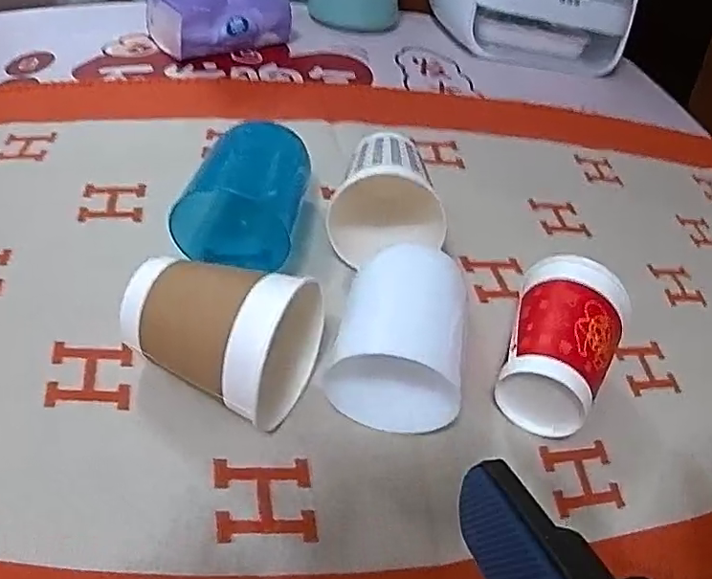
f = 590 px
- From the surface at (671, 17), how far is the surface at (596, 65)? Reply in plain English.
- Best guess: 190.1 centimetres.
- How distant is the surface at (323, 530) from the purple tissue pack at (218, 21)? Reply in plain English.
- About 50.1 centimetres.
- Guess how far the red cup is from the lens. Reply in plain English.
- It's roughly 27.7 centimetres from the lens.
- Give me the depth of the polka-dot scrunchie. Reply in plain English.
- I can't spot any polka-dot scrunchie.
- Point to the blue plastic cup.
- (247, 208)
- Where in the image can you see a checked paper cup?
- (389, 212)
